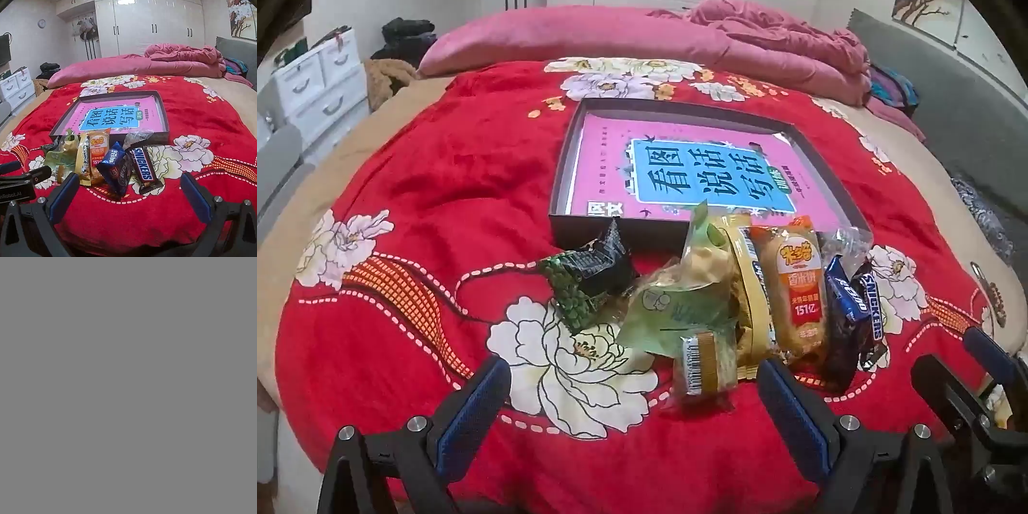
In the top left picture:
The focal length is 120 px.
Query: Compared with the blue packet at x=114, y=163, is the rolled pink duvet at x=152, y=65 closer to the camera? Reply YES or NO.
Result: NO
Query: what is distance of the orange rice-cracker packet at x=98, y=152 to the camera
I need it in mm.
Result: The camera is 204 millimeters from the orange rice-cracker packet at x=98, y=152.
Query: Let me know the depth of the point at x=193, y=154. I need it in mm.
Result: Maybe 210 millimeters.
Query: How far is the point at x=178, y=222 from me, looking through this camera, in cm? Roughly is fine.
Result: That's 13 centimeters.
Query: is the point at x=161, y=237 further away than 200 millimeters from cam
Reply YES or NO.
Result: NO
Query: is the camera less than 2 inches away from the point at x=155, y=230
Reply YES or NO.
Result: NO
